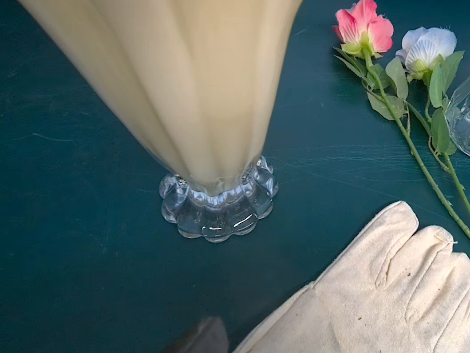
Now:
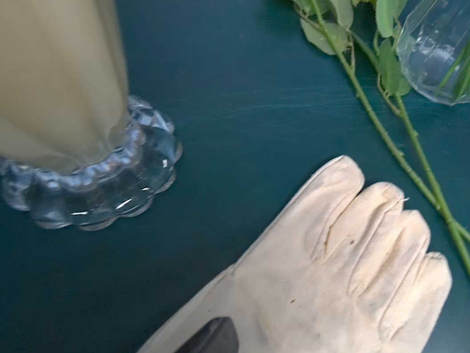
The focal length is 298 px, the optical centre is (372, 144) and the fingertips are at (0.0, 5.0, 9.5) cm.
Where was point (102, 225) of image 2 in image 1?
[222, 239]
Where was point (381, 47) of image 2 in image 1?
[433, 115]
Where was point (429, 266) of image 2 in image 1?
out of view
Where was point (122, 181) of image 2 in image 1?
[240, 206]
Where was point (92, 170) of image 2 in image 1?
[226, 195]
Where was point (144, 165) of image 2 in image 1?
[255, 196]
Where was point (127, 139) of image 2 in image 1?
[250, 175]
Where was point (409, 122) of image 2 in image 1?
[457, 177]
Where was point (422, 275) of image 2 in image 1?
out of view
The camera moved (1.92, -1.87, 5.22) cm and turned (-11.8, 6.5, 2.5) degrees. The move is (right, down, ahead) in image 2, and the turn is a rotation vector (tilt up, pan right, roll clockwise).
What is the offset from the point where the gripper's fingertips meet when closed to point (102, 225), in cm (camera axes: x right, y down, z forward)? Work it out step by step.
Same point in image 1: (222, 239)
Lens distortion: small
Corrected for the turn = (222, 239) rotated by (11.8, -6.5, -2.5) degrees = (188, 186)
Disparity in x = 188 - 102 = 86 px
Pixels from centre = 188 - 372 = -184 px
Depth = (focal length * move right - pixels from centre * move ahead) / disparity = (298 * 1.92 - (-184) * 5.22) / 86 = (572.16 - (-960.48)) / 86 = 1532.64 / 86 = 17.8 cm
Right of the camera ~ -16.1 cm
Down from the camera ~ 4.4 cm
From the fingertips = (right, down, depth) - fingertips = (-16.1, 4.4, 17.8) - (0.0, 5.0, 9.5) = (-16.1, -0.6, 8.3) cm
If I closed now, would that point be between the fingertips? no
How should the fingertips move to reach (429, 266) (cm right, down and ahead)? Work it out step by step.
Same point in image 1: out of view, so can't triangulate
Estimated depth ~ 22.8 cm
Right of the camera ~ 4.4 cm
Down from the camera ~ 8.6 cm
From the fingertips = (right, down, depth) - fingertips = (4.4, 8.6, 22.8) - (0.0, 5.0, 9.5) = (4.4, 3.6, 13.3) cm
If I closed now, would that point be between the fingertips? no
